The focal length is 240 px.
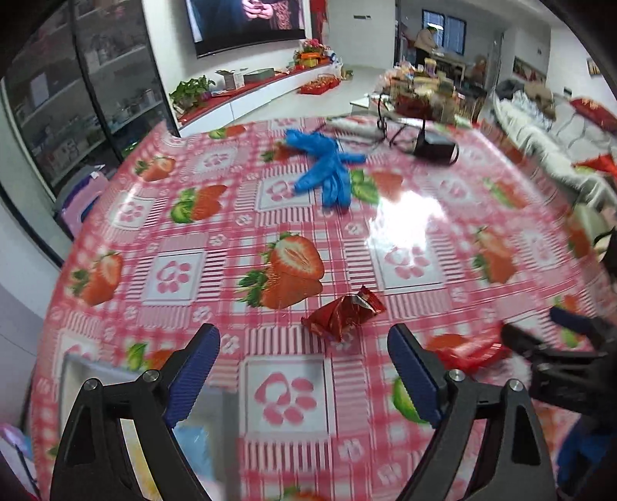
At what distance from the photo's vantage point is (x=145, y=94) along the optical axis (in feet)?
2.99

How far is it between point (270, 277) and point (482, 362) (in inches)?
8.34

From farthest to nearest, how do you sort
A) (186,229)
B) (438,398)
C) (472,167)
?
(472,167) → (186,229) → (438,398)

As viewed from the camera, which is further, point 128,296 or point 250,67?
point 250,67

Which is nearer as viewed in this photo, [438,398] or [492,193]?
[438,398]

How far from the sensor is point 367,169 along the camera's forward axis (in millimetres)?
320

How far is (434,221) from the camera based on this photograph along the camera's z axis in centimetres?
25.7

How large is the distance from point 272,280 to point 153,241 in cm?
18.0

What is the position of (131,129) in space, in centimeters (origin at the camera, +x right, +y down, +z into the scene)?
(-102.8, -81.0, 96.6)

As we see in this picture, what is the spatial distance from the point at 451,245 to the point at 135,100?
163.6 centimetres

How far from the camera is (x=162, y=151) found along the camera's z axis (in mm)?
388

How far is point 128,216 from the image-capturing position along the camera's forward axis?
293 millimetres

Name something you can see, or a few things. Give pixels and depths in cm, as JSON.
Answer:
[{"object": "crumpled red snack", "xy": [343, 314], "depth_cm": 17.2}]

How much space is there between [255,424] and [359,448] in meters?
0.08

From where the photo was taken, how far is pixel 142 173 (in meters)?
0.34

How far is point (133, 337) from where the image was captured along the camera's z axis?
19.3cm

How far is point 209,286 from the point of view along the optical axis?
22.4cm

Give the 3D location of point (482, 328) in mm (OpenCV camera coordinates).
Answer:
(176, 63, 177)
